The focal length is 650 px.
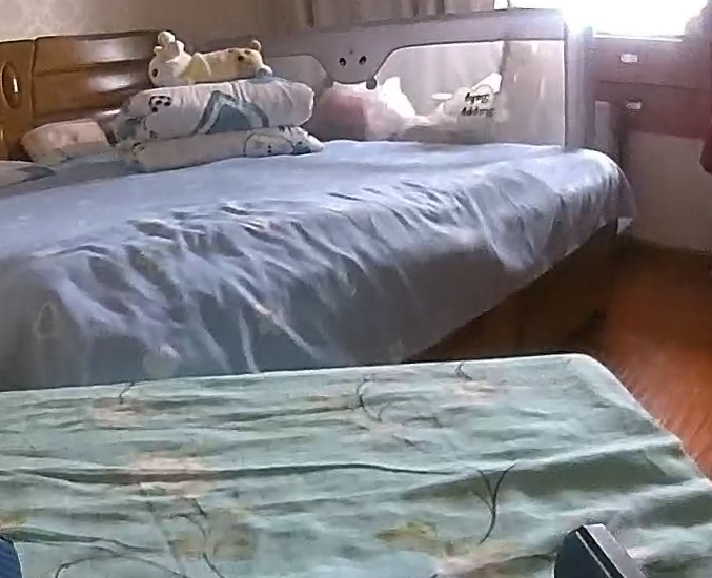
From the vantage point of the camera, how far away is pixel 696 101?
7.628 ft

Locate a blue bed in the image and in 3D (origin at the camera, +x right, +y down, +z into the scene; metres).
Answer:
[236,248], at (-0.138, -0.048, 0.743)

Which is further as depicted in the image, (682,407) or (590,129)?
(590,129)

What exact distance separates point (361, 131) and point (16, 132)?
54.35 inches

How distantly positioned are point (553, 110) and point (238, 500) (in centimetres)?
192.3

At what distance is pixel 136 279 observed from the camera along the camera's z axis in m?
0.649

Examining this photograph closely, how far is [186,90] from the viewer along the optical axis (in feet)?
6.110

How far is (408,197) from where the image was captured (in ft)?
3.437

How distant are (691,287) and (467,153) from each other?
3.751 ft

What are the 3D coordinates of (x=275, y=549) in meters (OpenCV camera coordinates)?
(-0.041, 0.137, 0.321)

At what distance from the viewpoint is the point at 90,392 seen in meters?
0.501

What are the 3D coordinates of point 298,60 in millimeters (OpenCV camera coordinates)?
(-220, -939, 2543)

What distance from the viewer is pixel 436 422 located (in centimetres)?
44.2

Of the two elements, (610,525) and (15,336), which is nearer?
(610,525)

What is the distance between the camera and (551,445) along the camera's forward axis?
15.86 inches

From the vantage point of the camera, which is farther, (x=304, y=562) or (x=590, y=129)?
(x=590, y=129)

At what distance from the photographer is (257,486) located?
37.7 cm

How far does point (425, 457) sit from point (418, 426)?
0.041m

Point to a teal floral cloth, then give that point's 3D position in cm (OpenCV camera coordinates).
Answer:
[279, 521], at (-4.1, 12.9, 34.3)
